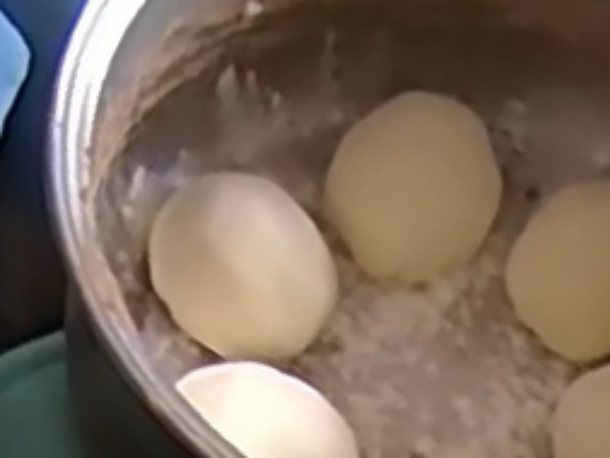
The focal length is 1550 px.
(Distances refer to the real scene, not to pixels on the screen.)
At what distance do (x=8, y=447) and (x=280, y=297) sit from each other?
106 millimetres

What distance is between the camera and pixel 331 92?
1.983ft

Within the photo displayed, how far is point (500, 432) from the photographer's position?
21.80 inches

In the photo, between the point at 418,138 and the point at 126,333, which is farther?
the point at 418,138

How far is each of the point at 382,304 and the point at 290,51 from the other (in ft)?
0.327

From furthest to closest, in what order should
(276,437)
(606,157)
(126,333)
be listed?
(606,157) > (276,437) > (126,333)

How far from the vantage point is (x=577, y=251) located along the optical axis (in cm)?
57.1

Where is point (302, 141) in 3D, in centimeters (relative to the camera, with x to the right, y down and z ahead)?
(-0.1, -3.4, 60.7)

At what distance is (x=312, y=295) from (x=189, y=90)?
0.282 ft

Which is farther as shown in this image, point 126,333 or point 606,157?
point 606,157

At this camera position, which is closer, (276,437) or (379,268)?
(276,437)

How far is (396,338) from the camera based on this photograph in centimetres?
56.9

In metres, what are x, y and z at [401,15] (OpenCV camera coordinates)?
(0.034, -0.076, 0.565)

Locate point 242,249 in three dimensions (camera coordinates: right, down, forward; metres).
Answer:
(-0.021, 0.007, 0.527)

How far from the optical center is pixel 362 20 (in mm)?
564

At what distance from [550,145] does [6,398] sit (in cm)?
23.6

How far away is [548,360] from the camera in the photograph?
1.889ft

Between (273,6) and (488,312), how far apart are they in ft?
0.462

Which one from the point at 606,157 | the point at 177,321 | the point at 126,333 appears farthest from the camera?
the point at 606,157

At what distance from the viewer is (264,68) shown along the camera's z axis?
58.2 cm

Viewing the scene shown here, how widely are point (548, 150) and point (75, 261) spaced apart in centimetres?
26.8

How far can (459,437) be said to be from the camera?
21.65 inches

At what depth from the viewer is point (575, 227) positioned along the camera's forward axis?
1.872 ft
